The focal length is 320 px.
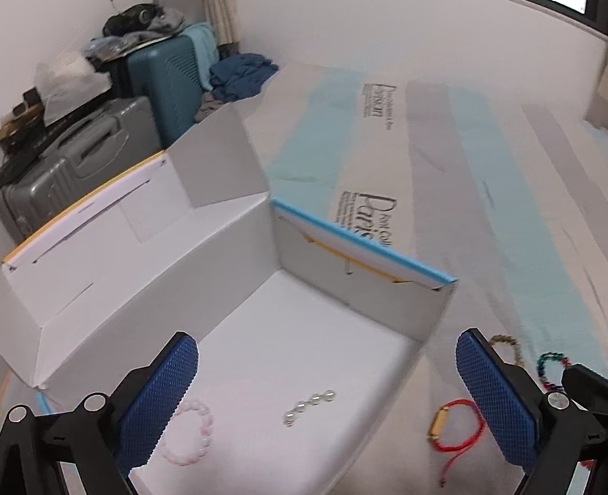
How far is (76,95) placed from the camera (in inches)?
21.50

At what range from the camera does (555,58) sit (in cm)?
77.2

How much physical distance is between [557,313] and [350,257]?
1.130 feet

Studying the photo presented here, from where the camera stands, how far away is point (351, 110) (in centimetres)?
85.8

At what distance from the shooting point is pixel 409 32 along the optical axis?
0.896 m

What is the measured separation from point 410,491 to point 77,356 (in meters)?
0.338

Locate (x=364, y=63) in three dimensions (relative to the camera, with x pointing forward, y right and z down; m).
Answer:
(1.016, 0.211, -0.666)

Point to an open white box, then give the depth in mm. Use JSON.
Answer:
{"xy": [244, 239], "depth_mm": 371}

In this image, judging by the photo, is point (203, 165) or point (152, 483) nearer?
point (152, 483)

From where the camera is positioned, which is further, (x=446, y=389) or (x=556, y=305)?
(x=556, y=305)

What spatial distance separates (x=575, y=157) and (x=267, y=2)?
3.835 ft

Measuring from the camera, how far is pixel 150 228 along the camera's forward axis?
490 millimetres

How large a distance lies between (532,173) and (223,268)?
75.7cm

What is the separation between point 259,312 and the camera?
400mm

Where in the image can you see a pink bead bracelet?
(195,433)

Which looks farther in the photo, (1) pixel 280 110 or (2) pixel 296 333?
(1) pixel 280 110

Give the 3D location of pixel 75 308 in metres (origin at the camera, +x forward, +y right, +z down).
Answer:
(0.385, -0.341, 0.089)

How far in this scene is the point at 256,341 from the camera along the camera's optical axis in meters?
0.369

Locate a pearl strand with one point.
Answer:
(315, 398)

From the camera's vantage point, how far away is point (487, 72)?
36.04 inches
